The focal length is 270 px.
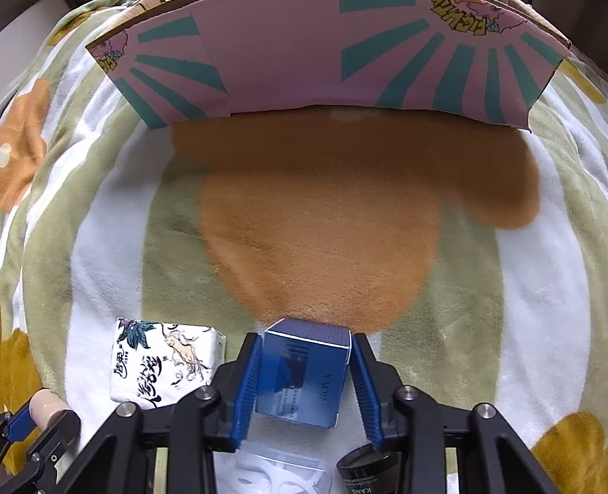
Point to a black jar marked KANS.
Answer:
[367,480]

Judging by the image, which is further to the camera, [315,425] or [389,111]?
[389,111]

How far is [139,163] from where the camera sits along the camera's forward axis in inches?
6.78

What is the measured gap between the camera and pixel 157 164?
168mm

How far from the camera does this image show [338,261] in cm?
12.7

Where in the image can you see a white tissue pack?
(163,361)

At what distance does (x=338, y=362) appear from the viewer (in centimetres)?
9.4

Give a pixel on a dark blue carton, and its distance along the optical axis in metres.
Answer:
(304,376), 0.094 metres

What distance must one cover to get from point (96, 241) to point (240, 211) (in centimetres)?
11.7

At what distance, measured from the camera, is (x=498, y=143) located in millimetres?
143

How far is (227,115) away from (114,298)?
144 millimetres

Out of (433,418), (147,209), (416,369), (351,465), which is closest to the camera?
(433,418)

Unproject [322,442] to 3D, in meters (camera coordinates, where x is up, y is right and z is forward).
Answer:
(-0.086, 0.009, 0.097)

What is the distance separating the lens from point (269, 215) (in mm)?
139

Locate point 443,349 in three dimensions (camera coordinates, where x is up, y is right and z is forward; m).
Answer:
(-0.046, 0.065, 0.106)

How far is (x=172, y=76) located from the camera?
0.139 metres

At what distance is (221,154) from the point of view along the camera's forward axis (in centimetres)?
16.0

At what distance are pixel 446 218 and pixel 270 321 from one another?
0.340 feet

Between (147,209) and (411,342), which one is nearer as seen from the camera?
(411,342)

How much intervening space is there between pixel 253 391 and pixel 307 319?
0.141 ft
